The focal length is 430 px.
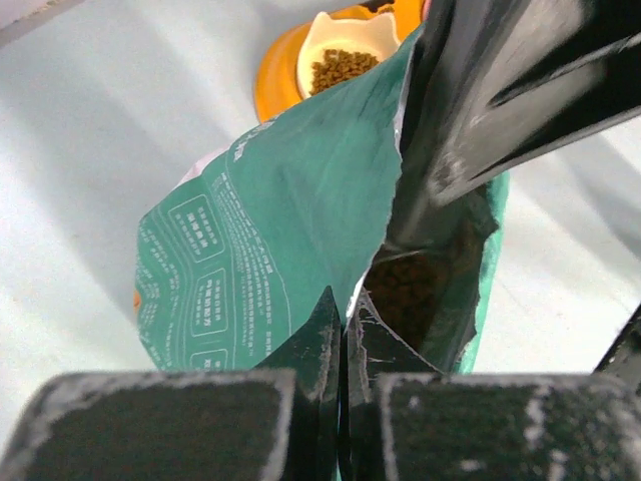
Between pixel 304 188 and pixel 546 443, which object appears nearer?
pixel 546 443

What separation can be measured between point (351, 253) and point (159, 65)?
47.2 centimetres

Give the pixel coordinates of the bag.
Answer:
[414, 291]

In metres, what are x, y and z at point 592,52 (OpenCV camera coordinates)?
(0.081, -0.056, 0.122)

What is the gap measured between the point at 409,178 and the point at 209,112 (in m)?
0.39

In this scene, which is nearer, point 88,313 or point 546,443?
point 546,443

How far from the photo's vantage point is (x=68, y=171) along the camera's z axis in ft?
1.49

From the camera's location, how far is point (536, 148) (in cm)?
13.6

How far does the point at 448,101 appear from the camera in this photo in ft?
0.44

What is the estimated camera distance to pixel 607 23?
0.397 ft

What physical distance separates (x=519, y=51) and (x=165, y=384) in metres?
0.13

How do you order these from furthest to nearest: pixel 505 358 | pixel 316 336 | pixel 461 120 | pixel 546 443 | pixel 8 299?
pixel 505 358 > pixel 8 299 > pixel 461 120 > pixel 316 336 > pixel 546 443

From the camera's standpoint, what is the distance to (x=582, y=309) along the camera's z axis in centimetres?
48.6

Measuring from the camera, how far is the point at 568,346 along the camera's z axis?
47.4cm

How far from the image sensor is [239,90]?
0.50 m

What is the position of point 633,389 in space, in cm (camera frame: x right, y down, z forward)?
(36.2, 17.2, 46.7)

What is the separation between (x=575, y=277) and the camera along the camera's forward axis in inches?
19.47

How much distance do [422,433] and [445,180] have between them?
117mm
